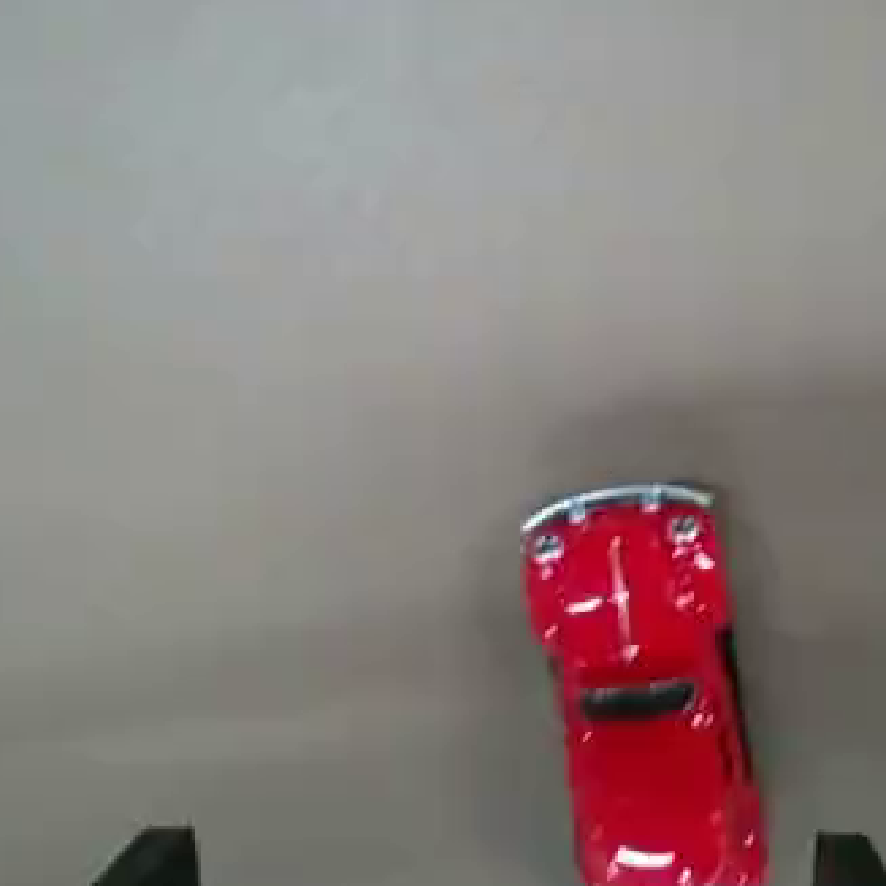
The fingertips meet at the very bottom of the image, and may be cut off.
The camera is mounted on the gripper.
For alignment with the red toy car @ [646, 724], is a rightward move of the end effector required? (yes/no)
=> yes
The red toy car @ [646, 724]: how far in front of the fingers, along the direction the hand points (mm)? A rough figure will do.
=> 77
